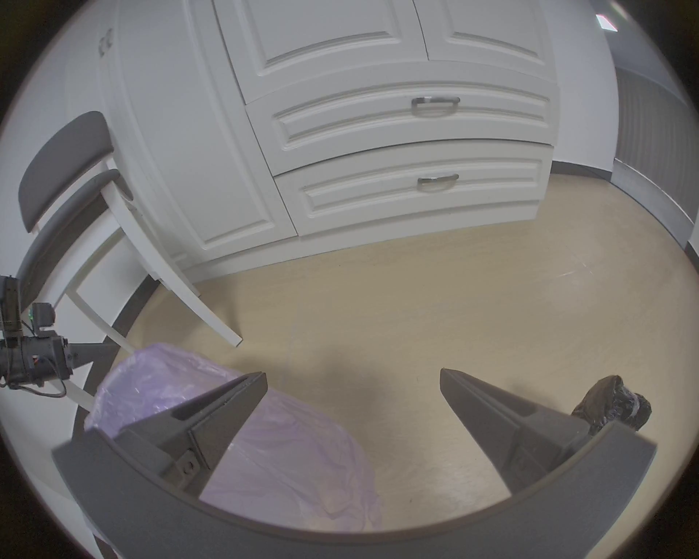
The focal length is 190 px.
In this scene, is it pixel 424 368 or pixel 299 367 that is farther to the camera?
pixel 299 367

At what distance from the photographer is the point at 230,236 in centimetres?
52.8

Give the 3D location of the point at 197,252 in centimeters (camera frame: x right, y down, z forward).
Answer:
(-54.4, -9.9, 55.7)

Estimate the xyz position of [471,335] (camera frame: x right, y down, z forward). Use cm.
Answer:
(22.1, 10.2, 29.9)

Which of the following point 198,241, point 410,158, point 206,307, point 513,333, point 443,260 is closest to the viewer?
point 513,333

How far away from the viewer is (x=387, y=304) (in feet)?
1.302

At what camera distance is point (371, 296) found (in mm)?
424

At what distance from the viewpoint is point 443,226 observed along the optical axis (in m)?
0.524

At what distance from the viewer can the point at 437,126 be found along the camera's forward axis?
12.74 inches

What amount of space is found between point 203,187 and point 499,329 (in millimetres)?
776

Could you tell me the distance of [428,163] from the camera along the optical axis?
39.2cm

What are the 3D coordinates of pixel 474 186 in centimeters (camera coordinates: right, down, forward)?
(33.8, -25.2, 42.2)

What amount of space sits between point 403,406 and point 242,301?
0.503m

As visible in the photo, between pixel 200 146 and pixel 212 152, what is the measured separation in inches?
1.59

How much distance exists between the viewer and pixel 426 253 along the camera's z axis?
1.586 feet

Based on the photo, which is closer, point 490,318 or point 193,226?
point 490,318

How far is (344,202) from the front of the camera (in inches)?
18.52

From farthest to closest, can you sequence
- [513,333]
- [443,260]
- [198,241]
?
1. [198,241]
2. [443,260]
3. [513,333]

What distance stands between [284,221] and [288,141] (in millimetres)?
212

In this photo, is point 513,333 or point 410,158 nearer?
point 513,333

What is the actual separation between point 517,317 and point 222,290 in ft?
2.752

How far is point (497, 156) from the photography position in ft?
1.162

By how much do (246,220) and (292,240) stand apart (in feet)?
0.488
